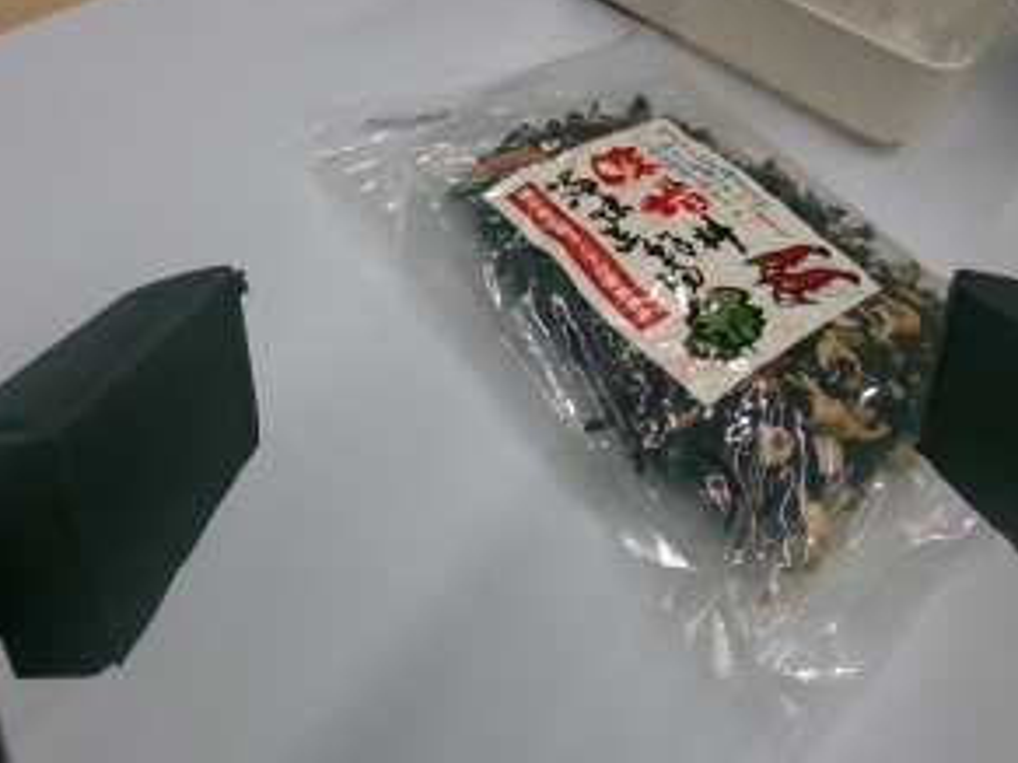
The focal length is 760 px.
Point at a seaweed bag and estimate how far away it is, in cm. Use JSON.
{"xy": [715, 313], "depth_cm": 26.0}
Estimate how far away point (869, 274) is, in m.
0.29
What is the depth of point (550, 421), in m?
0.26
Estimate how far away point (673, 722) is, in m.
0.20
